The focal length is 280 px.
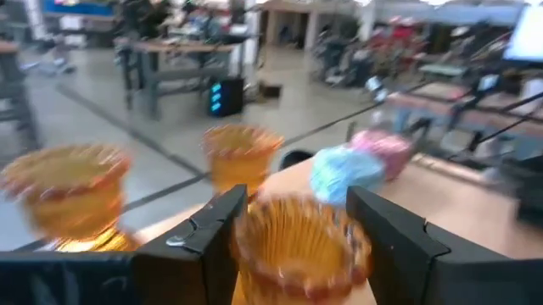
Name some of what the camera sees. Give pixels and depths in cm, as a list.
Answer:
- amber holder (301, 246): 9.5 cm

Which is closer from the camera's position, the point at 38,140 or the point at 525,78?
the point at 525,78

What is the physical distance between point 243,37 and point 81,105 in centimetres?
208.0

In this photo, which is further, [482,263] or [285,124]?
[285,124]

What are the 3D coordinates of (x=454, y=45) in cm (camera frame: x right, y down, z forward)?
(266.0, -161.7, 399.6)

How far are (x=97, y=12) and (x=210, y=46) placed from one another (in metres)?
2.352

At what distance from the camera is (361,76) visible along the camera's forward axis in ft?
14.831

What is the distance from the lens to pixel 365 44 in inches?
175.75

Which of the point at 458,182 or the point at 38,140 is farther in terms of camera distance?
the point at 38,140

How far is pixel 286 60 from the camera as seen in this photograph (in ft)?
16.266

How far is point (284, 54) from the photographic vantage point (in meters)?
5.014

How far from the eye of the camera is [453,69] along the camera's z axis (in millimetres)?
1693

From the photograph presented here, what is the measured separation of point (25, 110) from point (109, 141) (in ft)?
2.094

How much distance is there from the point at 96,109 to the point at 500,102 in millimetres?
3560

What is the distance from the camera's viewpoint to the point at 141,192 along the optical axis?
70.85 inches

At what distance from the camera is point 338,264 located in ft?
0.279

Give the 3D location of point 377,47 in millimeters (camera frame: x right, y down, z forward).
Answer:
(1672, -1746, 4406)

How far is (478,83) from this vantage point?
126.3 centimetres
